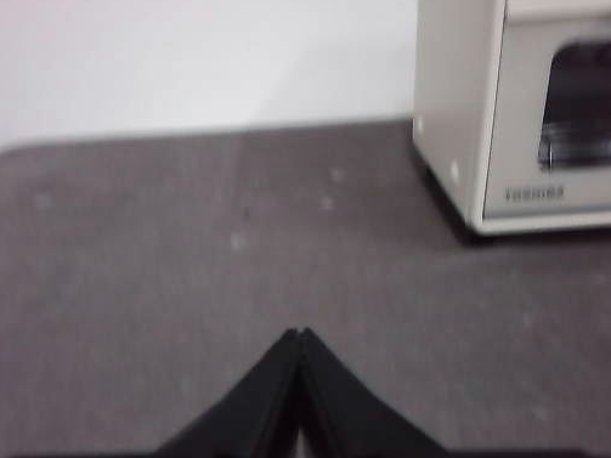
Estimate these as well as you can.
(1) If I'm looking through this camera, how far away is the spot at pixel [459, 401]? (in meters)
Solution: 0.29 m
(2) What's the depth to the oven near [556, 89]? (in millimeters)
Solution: 354 mm
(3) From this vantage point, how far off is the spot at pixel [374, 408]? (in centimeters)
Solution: 9 cm
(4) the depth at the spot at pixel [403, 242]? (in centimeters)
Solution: 44 cm
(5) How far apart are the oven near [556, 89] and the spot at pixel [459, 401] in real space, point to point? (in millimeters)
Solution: 205 mm
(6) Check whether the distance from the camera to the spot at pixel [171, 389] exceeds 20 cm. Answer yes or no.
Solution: yes
